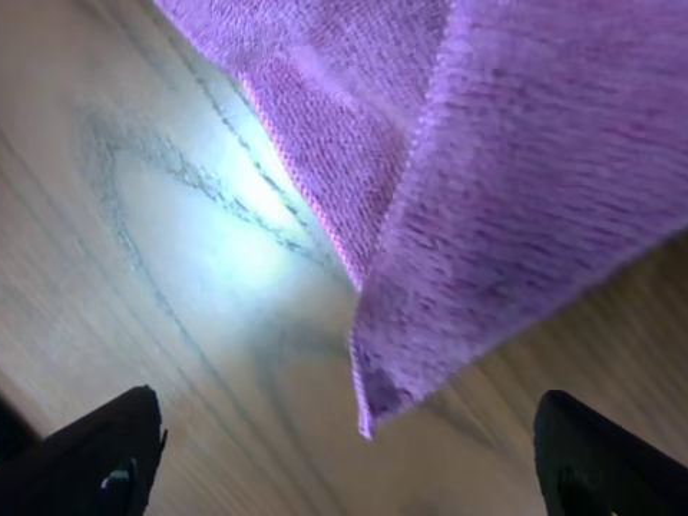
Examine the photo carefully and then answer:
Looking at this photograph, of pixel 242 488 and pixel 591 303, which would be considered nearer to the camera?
pixel 591 303

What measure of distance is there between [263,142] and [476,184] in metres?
0.075

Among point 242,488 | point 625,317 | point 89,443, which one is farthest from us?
point 242,488

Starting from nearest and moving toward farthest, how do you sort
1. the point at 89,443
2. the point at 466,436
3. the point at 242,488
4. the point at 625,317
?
the point at 89,443
the point at 625,317
the point at 466,436
the point at 242,488

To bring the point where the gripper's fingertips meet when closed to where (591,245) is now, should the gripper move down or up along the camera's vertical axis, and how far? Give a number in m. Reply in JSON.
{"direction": "up", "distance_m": 0.037}

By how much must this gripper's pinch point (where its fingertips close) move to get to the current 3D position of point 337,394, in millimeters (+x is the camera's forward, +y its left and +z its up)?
(80, 2, -17)

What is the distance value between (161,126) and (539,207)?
0.412ft

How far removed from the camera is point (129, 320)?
7.68 inches

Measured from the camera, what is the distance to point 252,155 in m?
0.153

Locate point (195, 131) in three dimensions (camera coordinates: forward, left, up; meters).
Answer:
(0.156, 0.050, 0.043)

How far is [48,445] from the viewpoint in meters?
0.070

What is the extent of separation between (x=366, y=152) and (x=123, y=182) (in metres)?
0.095

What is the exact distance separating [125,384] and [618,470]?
202 millimetres

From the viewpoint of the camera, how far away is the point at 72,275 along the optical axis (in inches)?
7.76

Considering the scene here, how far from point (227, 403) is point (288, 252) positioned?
0.252ft

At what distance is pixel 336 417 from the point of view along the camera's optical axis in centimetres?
17.9

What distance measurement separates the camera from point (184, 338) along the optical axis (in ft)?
0.621

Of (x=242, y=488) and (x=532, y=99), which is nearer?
(x=532, y=99)

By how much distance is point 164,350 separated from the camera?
195mm

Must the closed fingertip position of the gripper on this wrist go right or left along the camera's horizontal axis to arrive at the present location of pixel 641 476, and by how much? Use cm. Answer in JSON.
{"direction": "right", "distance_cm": 4.0}

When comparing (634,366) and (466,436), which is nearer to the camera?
(634,366)

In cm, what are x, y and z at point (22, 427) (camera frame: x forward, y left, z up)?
(24.7, 17.3, -9.1)

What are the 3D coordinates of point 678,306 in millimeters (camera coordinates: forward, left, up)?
(129, -93, -13)

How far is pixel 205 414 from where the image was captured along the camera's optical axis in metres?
0.200

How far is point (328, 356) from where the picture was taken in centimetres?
17.0

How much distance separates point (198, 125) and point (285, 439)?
12.6 cm

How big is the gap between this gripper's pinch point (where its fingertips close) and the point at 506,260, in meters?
0.053
